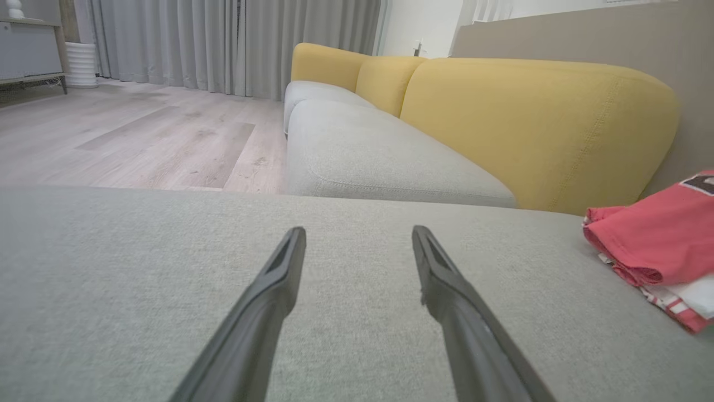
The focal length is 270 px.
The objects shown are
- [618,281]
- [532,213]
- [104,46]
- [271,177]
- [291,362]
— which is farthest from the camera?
[104,46]

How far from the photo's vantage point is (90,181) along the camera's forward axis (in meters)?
0.988

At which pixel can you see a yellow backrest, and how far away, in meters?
(535, 128), 0.704 meters

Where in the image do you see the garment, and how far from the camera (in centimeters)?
[652, 234], 30.7 centimeters

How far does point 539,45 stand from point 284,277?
55.65 inches

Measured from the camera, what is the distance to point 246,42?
3015 mm

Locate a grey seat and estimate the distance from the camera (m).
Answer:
[368,156], 0.641 m

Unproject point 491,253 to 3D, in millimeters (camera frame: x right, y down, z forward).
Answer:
(148, 45, 298)

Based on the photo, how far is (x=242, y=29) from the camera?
9.690ft

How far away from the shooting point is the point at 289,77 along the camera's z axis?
10.796ft

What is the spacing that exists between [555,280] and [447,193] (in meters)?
0.350

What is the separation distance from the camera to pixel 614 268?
0.320m

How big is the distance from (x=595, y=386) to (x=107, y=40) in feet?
13.871

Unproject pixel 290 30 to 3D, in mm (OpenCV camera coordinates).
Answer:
(-749, -2075, 3068)

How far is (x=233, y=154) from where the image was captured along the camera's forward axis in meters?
1.476

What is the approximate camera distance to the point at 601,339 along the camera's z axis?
21.4 centimetres

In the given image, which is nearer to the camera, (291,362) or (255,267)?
(291,362)

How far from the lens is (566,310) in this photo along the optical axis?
23.5cm

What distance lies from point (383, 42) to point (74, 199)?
10.848 feet

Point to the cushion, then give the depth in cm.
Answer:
(112,279), 18.5 cm

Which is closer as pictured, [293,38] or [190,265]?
[190,265]
